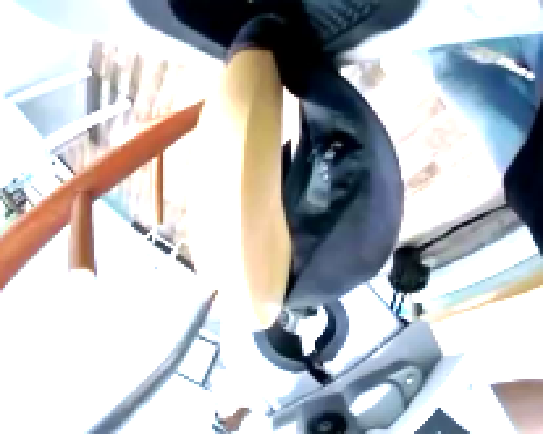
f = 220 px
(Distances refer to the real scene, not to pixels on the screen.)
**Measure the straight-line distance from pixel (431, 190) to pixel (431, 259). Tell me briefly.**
roughly 2.3 feet

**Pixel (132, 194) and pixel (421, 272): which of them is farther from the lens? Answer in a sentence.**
Pixel (132, 194) is the farther one.

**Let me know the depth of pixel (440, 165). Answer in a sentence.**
It's 3.3 feet away.

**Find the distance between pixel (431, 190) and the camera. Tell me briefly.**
About 3.7 feet from the camera.

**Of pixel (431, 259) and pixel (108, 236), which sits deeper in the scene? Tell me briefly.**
Pixel (108, 236).

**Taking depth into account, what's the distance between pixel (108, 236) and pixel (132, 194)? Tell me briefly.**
2.3 feet or so.

